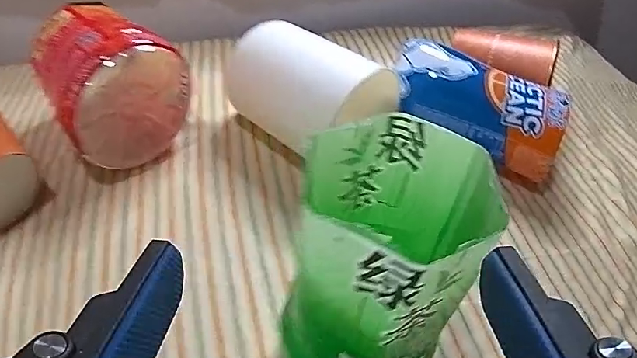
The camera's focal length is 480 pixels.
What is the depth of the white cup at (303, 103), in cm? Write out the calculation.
Actual span ≈ 6.9 cm
Edges: (284, 144), (332, 43)
Span in the image = √((332 - 284)² + (144 - 43)²) = 112 px
Distance from the camera = focal length × actual span / span in the image = 480 × 6.9 / 112 = 29.6 cm
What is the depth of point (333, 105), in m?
0.261
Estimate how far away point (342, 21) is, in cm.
49.0
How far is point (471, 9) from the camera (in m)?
0.530
